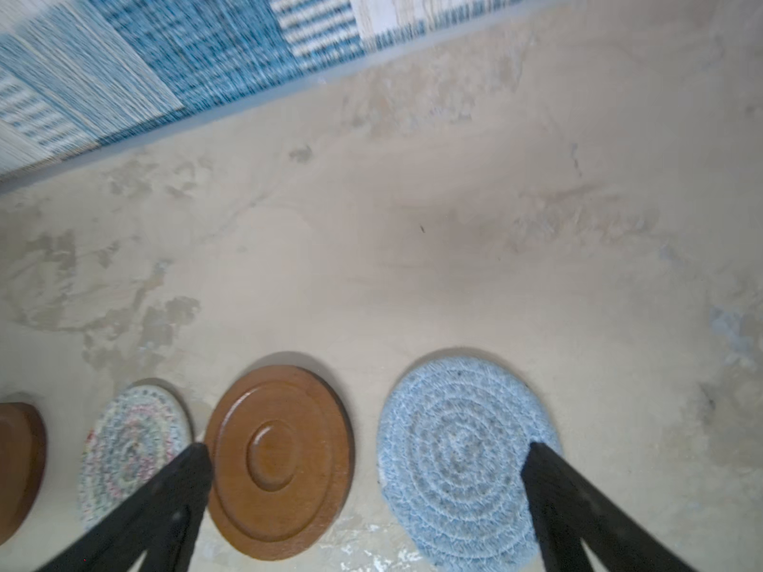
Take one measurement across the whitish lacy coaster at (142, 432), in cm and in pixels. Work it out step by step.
Physical size: about 10.3 cm
Edge pixels: (78, 485), (176, 400)
Size in pixels = sqrt((176 - 78)^2 + (485 - 400)^2) = 130 px
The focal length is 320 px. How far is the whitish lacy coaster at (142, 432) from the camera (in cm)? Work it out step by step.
Distance from the camera = focal length * physical size / size in pixels = 320 * 10.3 / 130 = 25.4 cm
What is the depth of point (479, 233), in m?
0.226
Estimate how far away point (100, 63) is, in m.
0.317
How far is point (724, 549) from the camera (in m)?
0.155
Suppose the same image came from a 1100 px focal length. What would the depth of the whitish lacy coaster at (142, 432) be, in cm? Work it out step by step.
Distance from the camera = focal length * physical size / size in pixels = 1100 * 10.3 / 130 = 87.2 cm
